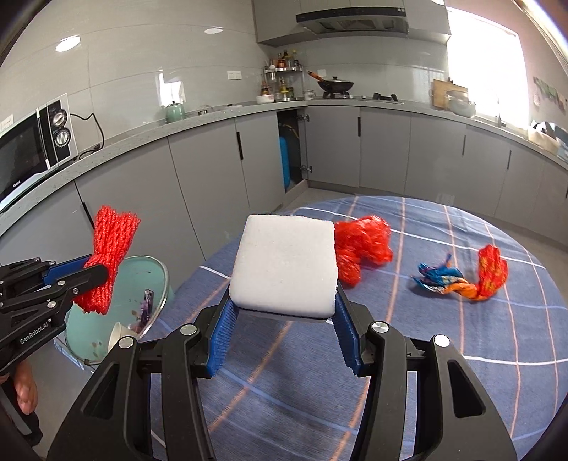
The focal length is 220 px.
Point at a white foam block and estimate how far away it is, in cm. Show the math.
Position in the image: (284, 271)
Endpoints: (235, 260), (337, 270)
Span in the image = sqrt((337 - 235)^2 + (270 - 260)^2) = 102 px
Real span ≈ 5.4 cm
Distance from the camera = focal length * real span / span in the image = 220 * 5.4 / 102 = 11.6 cm
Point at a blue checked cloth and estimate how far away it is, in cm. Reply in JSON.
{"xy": [284, 396], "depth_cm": 13.9}
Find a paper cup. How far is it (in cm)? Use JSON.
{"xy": [119, 330], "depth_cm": 27.3}
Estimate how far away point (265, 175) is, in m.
1.323
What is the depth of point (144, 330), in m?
0.200
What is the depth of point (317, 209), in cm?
36.6
